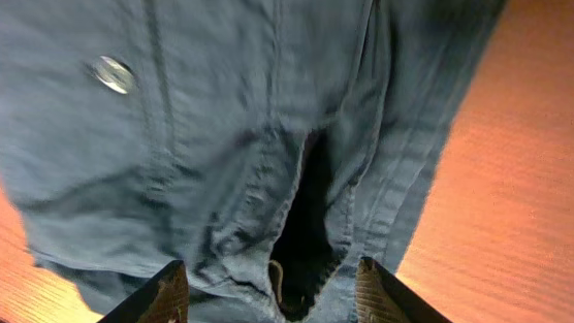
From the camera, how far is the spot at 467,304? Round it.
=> About 8 in.
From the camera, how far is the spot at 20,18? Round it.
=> About 8 in.
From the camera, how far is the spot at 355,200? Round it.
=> About 8 in.
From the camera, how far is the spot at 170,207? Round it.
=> About 8 in.
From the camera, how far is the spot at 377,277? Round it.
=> About 3 in.
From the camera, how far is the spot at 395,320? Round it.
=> About 3 in.
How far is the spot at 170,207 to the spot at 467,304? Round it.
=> approx 7 in
